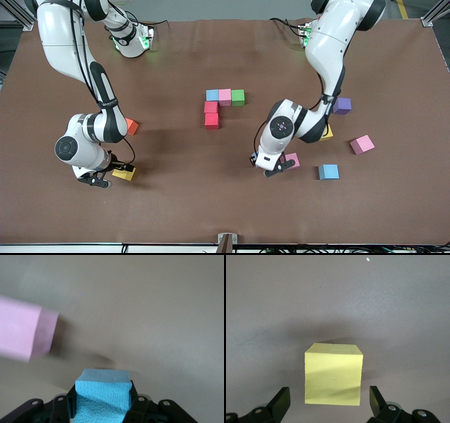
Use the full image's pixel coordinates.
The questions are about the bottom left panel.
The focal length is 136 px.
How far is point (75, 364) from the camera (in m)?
0.22
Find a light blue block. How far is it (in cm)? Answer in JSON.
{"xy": [103, 393], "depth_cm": 13.2}
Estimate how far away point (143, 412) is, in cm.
9.2
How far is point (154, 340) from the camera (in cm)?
21.8
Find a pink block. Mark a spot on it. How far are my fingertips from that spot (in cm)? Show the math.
Where the fingertips would meet: at (104, 391), depth: about 16.4 cm
Pink block: at (24, 333), depth: about 15.2 cm
Forward = object depth - fingertip depth = 15.2 - 16.4 = -1.2 cm
Right of the fingertips: about -8.9 cm
Down from the fingertips: about -7.0 cm
Distance = sqrt(forward^2 + right^2 + down^2) = sqrt((-1.2)^2 + (-8.9)^2 + (-7.0)^2) = 11.4 cm
